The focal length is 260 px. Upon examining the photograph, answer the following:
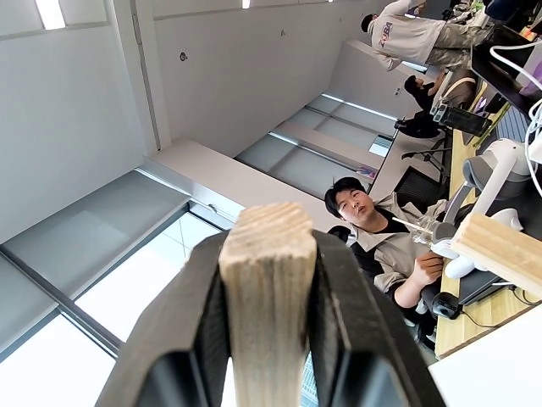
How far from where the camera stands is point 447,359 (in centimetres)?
54.5

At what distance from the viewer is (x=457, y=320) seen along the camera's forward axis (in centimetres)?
59.5

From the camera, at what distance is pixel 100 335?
1446mm

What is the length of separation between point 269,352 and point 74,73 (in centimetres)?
196.9

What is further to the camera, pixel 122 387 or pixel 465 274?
pixel 465 274

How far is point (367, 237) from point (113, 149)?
1819mm

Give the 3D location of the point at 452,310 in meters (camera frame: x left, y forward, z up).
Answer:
(-0.428, 0.606, -0.215)

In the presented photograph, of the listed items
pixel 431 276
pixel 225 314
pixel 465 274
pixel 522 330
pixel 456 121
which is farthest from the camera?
pixel 456 121

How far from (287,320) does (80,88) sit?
1998mm

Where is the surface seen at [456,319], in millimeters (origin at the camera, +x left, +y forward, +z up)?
(-436, 603, -234)

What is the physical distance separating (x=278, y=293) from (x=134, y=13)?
209.2cm

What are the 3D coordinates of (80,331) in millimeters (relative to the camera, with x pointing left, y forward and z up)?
(1144, 1544, -672)

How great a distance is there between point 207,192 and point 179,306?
2026 mm

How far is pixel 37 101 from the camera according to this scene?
1.368 meters

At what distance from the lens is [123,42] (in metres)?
1.566

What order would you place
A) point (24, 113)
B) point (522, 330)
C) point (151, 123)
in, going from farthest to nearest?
point (151, 123) → point (24, 113) → point (522, 330)

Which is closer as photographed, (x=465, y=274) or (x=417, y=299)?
(x=465, y=274)

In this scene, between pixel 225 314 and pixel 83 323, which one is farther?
pixel 83 323

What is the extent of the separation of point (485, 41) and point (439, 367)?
2.970ft

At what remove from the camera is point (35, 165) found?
4.908ft

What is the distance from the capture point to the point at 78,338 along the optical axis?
5.007ft

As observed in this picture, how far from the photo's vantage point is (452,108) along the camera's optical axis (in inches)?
41.91

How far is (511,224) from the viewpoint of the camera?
19.23 inches
